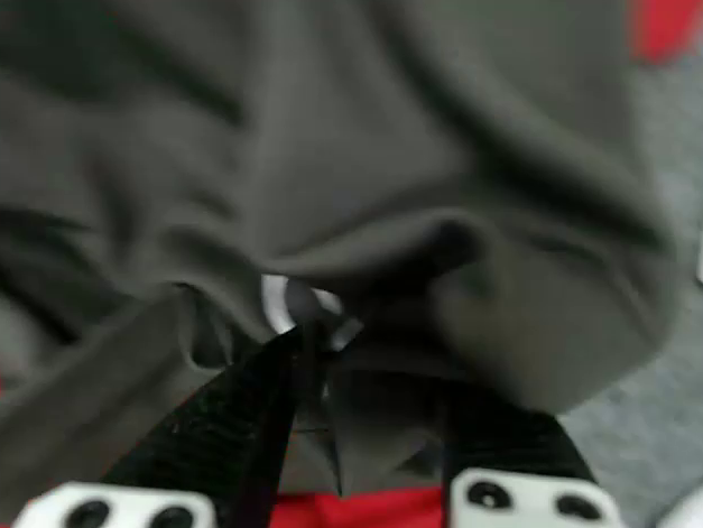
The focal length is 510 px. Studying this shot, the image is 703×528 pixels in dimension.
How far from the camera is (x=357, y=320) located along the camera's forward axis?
13.9 centimetres

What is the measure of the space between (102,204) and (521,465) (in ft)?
0.395

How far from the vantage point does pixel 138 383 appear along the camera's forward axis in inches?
6.03

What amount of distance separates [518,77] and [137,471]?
114 millimetres

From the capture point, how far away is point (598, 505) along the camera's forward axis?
0.242ft

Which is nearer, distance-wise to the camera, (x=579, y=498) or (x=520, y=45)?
(x=579, y=498)

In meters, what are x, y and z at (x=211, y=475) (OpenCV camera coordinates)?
(-0.022, 0.034, 0.081)

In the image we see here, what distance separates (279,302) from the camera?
5.64 inches

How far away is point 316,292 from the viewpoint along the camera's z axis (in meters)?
0.140

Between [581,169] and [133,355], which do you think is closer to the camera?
[581,169]

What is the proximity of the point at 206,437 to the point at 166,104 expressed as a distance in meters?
0.085

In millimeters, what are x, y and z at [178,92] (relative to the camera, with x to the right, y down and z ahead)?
(-44, -43, 128)

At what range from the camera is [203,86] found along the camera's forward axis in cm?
12.6

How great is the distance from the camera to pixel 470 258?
0.129 m

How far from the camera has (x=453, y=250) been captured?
13.1 cm

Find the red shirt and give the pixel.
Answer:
(362, 511)

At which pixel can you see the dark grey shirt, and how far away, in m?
[362,163], 0.127 m

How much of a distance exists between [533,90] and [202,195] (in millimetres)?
88
